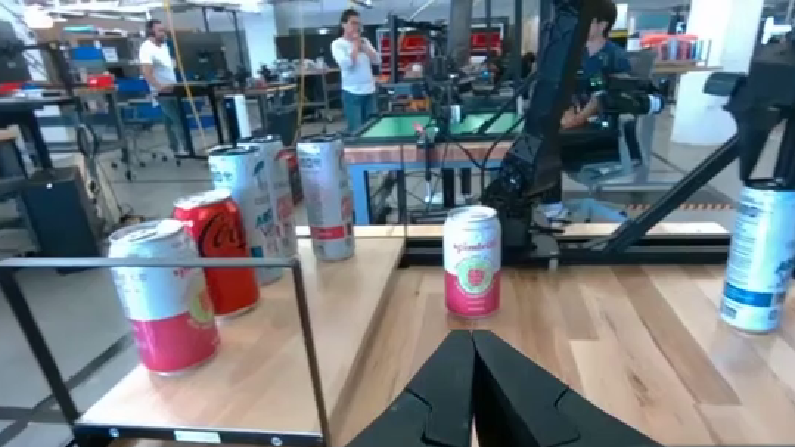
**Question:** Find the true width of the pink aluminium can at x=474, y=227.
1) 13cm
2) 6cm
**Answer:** 2)

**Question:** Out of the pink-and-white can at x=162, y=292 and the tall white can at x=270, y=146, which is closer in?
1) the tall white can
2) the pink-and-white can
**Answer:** 2)

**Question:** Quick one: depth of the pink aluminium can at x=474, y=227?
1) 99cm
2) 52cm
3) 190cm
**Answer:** 2)

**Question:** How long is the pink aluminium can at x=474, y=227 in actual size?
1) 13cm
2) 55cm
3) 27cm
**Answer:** 1)

